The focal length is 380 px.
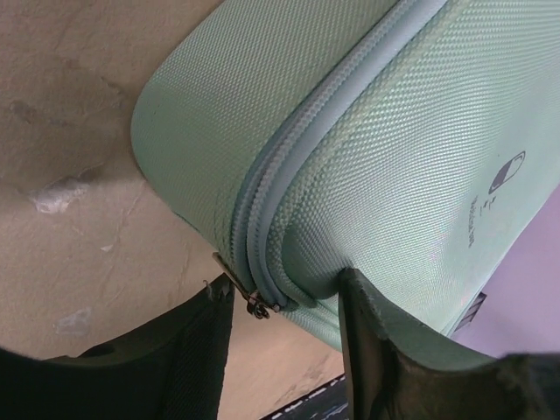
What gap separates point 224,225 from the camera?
108mm

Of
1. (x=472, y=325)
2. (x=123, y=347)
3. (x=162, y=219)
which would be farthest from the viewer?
(x=472, y=325)

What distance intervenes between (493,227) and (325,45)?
0.168 metres

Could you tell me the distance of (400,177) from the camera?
12.2 centimetres

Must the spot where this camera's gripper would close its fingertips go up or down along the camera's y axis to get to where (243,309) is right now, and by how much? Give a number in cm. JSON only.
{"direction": "down", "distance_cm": 4.3}

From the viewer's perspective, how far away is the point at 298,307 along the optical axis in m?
0.127

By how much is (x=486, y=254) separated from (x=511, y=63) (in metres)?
0.135

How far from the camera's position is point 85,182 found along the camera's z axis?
156 millimetres

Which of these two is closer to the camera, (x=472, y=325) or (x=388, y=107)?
(x=388, y=107)

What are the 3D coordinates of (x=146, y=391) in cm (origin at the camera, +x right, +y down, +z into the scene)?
(-2.3, 3.1, 6.7)

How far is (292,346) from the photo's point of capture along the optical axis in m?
0.339

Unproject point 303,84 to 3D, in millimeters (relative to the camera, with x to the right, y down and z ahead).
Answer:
(6, -34, 101)

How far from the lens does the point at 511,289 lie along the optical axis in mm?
760

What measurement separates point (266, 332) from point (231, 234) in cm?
21.2

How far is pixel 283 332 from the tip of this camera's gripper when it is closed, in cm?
18.4

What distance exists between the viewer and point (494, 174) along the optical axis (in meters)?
0.171

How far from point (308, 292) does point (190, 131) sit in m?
0.065

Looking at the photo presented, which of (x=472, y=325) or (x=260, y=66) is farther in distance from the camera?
(x=472, y=325)

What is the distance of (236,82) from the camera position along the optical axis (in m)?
0.114

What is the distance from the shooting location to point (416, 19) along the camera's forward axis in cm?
9.5

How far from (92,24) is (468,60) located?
124 millimetres

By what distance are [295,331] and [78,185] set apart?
0.229 metres

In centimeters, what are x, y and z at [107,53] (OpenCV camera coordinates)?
(-6.1, -5.5, 13.8)

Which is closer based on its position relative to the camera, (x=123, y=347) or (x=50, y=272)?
(x=123, y=347)

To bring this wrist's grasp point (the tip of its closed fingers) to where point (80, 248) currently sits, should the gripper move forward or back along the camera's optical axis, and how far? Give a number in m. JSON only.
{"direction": "forward", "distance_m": 0.020}

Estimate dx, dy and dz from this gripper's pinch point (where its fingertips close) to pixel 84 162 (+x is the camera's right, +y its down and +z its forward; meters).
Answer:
(-0.081, -0.045, 0.004)

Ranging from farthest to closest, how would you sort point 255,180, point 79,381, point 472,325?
point 472,325
point 255,180
point 79,381
